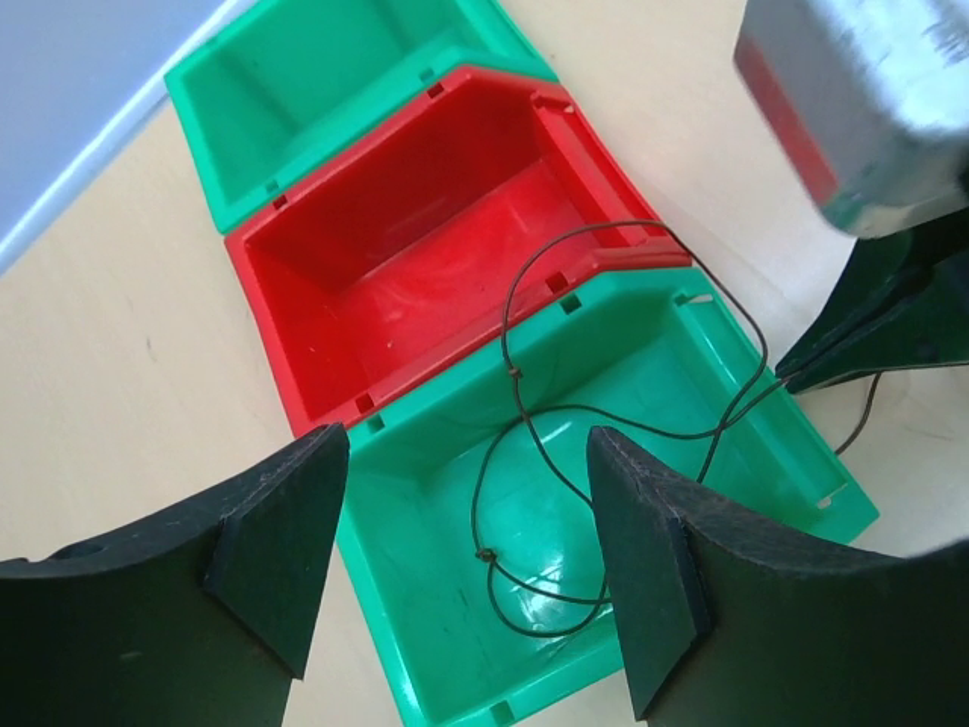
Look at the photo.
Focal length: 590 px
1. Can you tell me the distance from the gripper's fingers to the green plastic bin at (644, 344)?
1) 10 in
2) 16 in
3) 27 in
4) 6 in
4)
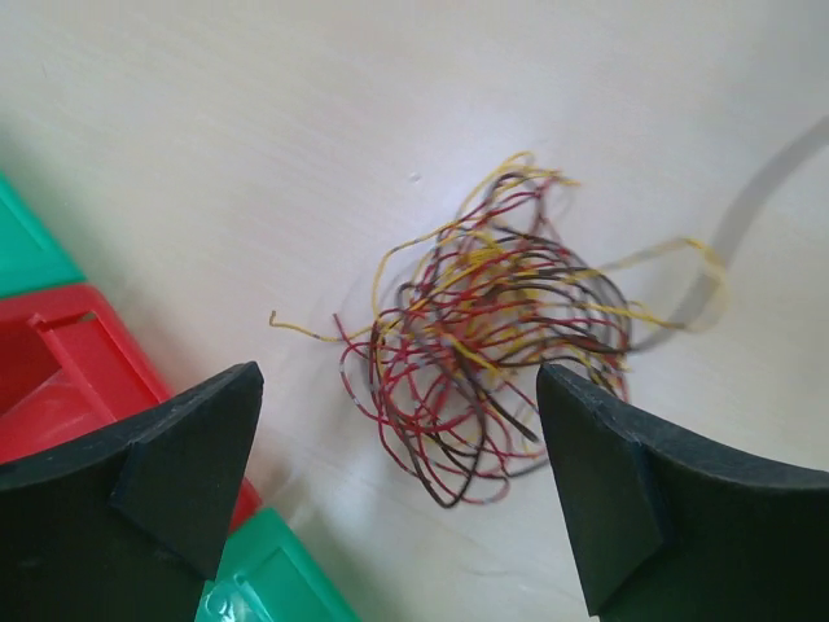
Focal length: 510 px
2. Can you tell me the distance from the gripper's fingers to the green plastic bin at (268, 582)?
4 in
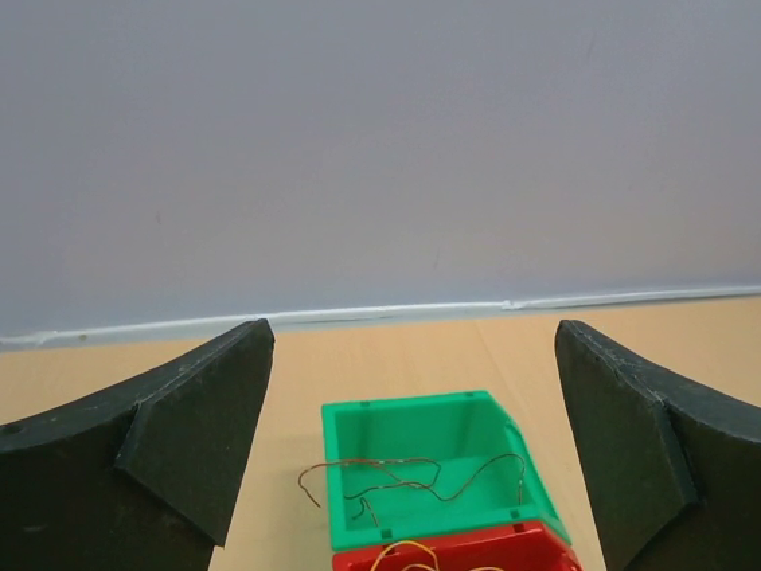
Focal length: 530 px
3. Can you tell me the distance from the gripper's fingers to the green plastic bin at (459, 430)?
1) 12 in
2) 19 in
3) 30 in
1)
